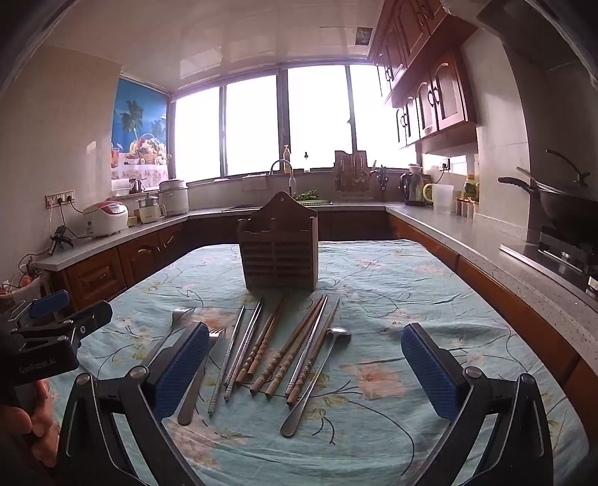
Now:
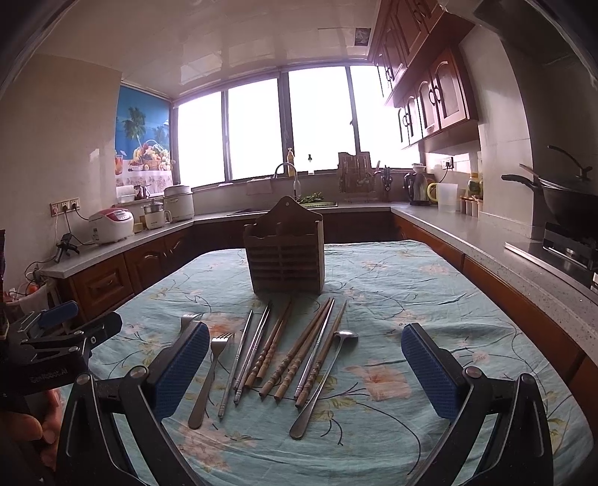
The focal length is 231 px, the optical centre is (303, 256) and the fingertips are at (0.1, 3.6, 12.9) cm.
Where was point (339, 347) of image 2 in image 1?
[332, 344]
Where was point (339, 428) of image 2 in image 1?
[331, 427]
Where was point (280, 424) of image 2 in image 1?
[272, 422]
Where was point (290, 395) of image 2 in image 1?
[281, 392]
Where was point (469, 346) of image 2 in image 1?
[463, 346]
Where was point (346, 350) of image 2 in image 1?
[339, 348]
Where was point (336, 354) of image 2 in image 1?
[328, 351]
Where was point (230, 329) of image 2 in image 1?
[221, 325]
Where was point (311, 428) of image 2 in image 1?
[303, 426]
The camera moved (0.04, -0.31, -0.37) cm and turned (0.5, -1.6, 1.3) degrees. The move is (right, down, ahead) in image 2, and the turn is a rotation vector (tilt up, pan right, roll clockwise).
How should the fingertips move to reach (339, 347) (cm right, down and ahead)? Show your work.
Match in image 1: (332, 344)
Lens distortion: small
With the camera's turn undone = (332, 344) rotated by (-0.5, 1.6, -1.3) degrees = (341, 346)
Parallax in x = 341 - 339 = 2 px, too small to triangulate
Depth by eye ≈ 27.8 cm
Right of the camera ≈ 4.6 cm
Down from the camera ≈ 11.7 cm
From the fingertips = (right, down, depth) - fingertips = (4.6, 11.7, 27.8) - (0.1, 3.6, 12.9) = (4.5, 8.1, 14.9) cm
Would the fingertips close on that exact spot? no
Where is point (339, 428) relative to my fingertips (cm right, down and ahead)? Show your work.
Match in image 1: (331, 427)
Lens distortion: too large to triangulate
Depth by eye ≈ 16.4 cm
Right of the camera ≈ 3.2 cm
Down from the camera ≈ 15.7 cm
From the fingertips = (right, down, depth) - fingertips = (3.2, 15.7, 16.4) - (0.1, 3.6, 12.9) = (3.1, 12.1, 3.5) cm
Would the fingertips close on that exact spot? no
